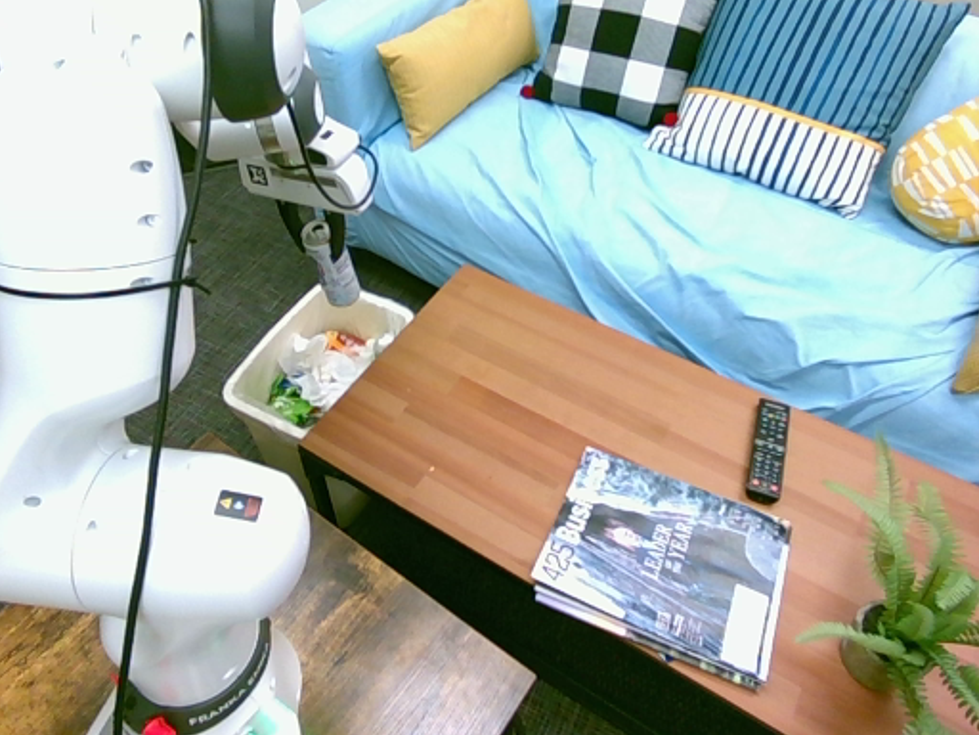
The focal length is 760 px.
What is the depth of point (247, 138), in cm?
85.5
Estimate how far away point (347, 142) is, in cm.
97.3
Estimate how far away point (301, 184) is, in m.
1.031
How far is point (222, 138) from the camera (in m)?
0.849
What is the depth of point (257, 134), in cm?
85.3
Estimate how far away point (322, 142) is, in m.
0.961
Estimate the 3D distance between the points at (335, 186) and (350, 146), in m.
0.058
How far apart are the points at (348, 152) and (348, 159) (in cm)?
1.0
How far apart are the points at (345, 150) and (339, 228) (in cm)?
14.7
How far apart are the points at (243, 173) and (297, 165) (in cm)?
11.3
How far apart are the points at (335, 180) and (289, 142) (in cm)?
13.4
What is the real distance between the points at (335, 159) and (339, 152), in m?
0.011
